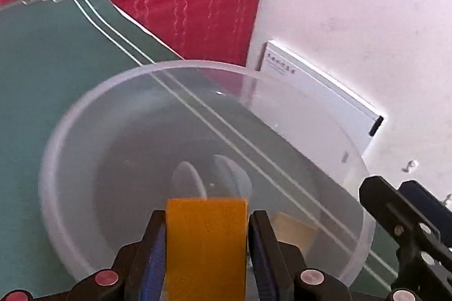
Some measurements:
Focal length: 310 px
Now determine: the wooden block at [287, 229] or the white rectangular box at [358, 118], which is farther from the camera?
the white rectangular box
